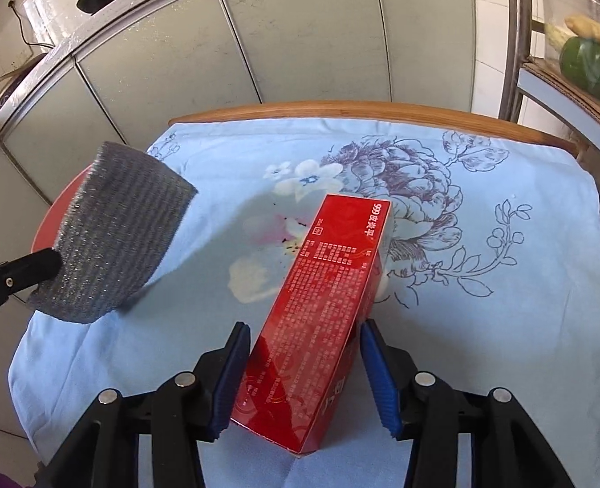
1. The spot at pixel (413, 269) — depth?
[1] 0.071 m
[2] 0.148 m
[2]
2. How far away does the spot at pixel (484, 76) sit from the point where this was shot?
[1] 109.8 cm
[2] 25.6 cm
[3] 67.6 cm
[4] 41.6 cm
[3]
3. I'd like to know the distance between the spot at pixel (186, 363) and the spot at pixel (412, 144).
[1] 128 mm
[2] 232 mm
[2]
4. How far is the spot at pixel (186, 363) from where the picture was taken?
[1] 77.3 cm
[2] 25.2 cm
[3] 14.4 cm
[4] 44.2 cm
[3]
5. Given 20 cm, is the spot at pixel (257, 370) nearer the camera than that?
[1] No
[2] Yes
[2]
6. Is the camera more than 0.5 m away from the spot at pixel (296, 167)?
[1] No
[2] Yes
[1]
